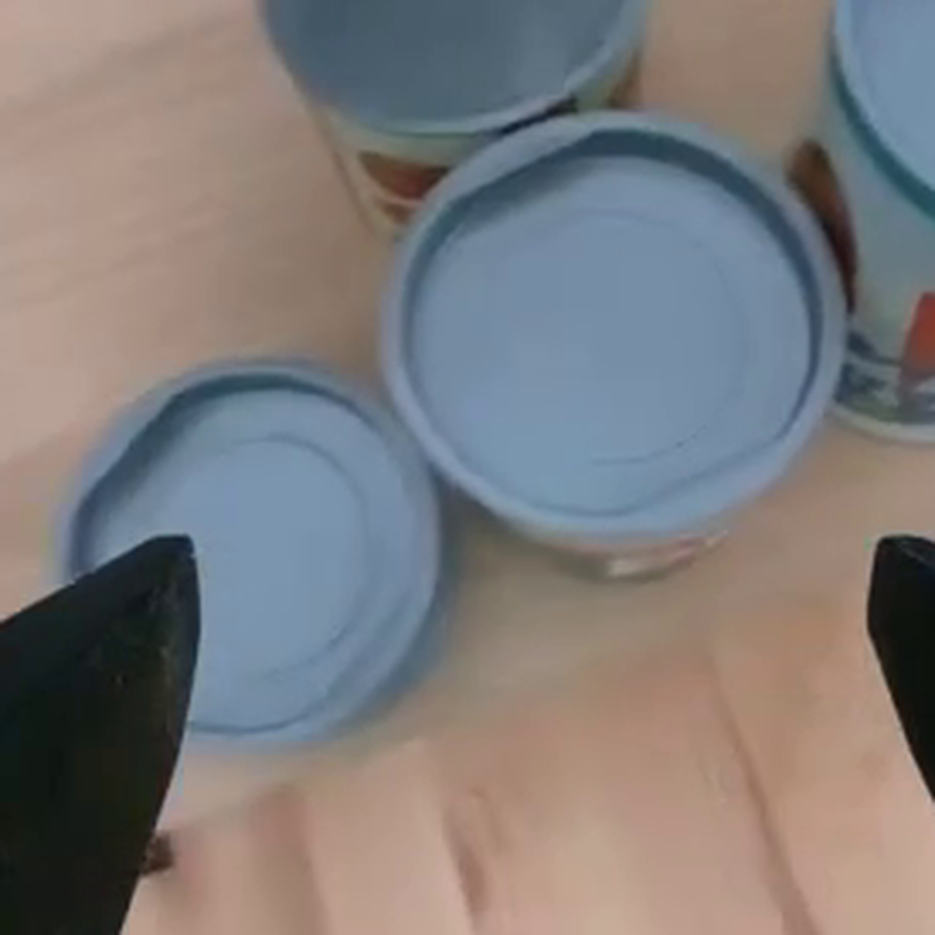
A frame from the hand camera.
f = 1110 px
Checking: how far is the pale lid from my camera right now?
A: 4 inches
B: 1 inch
C: 6 inches
D: 2 inches
C
Is the pale lid small enough across to fit a 2 inches opening?
A: No
B: Yes
A
